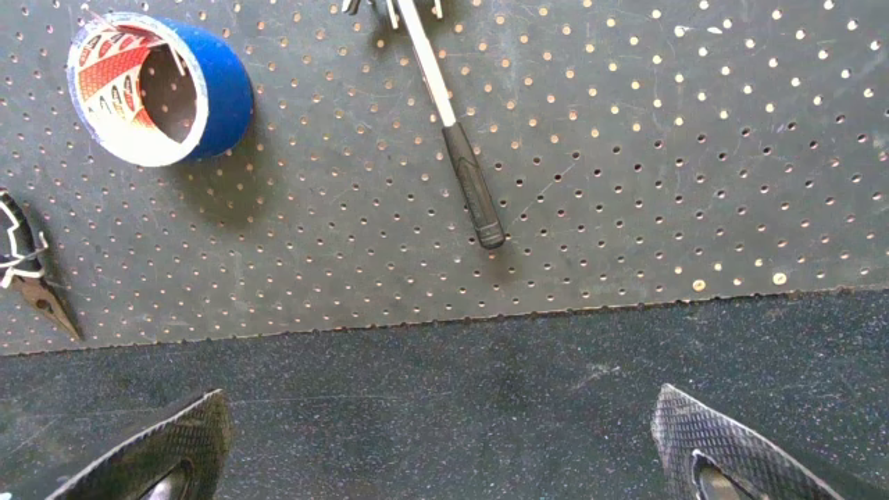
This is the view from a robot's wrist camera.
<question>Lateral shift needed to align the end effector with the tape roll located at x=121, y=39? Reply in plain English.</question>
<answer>The lateral shift required before the jaws line up with the tape roll is 20.4cm left.</answer>
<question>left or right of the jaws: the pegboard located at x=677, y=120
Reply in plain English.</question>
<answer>Relative to the gripper, the pegboard is on the right.</answer>
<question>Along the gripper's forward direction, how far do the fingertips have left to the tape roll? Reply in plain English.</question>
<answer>The approach depth from the fingertips to the tape roll is about 23.4cm.</answer>
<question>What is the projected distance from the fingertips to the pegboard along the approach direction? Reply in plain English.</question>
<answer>Looking down the gripper's axis, the fingertips are behind the pegboard by 21.3cm.</answer>
